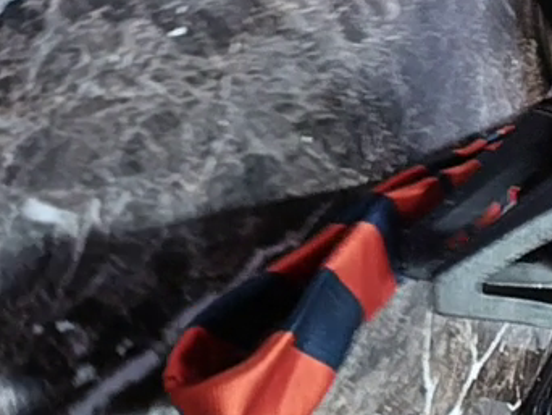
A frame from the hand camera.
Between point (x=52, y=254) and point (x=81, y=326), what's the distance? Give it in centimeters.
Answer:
1.6 centimetres
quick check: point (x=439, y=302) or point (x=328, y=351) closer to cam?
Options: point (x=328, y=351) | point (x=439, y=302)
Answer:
point (x=328, y=351)
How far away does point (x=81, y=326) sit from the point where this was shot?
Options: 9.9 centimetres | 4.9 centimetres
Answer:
9.9 centimetres
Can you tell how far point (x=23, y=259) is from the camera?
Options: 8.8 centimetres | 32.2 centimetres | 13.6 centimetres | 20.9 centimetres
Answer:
8.8 centimetres
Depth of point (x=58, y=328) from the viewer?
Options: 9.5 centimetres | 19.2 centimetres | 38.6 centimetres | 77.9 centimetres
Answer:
9.5 centimetres
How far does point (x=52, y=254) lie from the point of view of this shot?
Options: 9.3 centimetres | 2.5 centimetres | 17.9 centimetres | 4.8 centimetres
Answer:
9.3 centimetres
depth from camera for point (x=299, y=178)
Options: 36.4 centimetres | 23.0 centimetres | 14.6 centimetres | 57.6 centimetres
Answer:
14.6 centimetres
